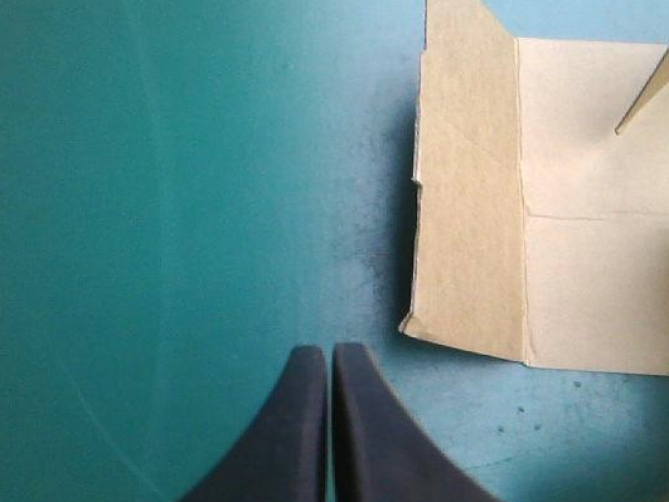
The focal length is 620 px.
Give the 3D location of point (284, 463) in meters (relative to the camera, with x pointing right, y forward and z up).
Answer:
(-0.006, 0.078, -0.026)

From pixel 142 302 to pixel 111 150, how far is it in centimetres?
8.7

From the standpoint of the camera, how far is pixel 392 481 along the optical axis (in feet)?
0.243

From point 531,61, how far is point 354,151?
11.1cm

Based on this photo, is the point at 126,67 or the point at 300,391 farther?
the point at 126,67

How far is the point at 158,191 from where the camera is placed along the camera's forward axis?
0.332m

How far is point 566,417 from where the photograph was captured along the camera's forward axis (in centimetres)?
30.1

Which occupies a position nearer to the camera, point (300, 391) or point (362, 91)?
point (300, 391)

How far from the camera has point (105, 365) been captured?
1.022 ft

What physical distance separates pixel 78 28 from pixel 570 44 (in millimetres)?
279

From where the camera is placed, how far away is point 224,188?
0.332 meters

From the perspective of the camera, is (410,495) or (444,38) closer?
(410,495)

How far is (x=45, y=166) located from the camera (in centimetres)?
33.7

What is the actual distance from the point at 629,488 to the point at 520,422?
0.054 metres

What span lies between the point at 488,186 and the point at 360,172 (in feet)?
0.228

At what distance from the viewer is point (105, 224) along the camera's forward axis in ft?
1.078

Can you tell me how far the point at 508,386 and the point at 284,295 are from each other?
0.118 meters

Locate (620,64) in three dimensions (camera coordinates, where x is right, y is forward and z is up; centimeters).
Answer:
(15.6, 34.3, 10.2)

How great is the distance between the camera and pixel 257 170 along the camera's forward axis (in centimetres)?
33.3

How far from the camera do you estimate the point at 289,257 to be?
32.2 centimetres

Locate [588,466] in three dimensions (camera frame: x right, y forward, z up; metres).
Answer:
(0.117, 0.296, -0.099)
